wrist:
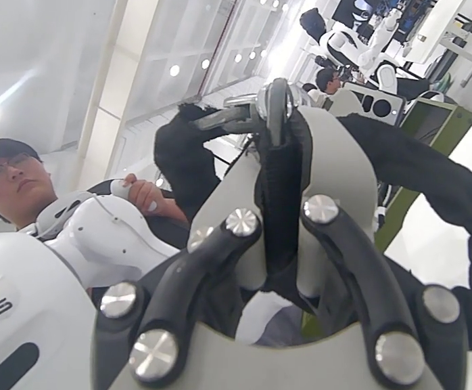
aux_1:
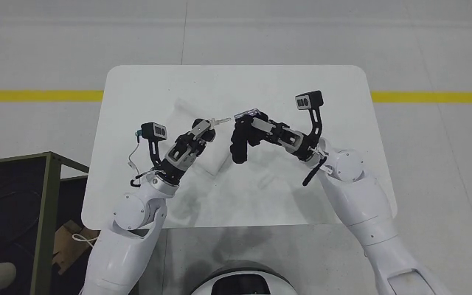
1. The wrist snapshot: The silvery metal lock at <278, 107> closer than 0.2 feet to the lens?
no
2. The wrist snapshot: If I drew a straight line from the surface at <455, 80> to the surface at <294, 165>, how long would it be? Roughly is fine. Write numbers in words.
eleven feet
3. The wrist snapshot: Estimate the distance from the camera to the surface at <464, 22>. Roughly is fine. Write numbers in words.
nine feet
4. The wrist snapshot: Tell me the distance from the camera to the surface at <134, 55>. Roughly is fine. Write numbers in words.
thirteen feet
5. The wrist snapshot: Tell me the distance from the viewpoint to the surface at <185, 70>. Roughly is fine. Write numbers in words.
eighteen feet
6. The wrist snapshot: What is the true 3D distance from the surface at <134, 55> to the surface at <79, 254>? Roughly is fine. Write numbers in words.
fourteen feet
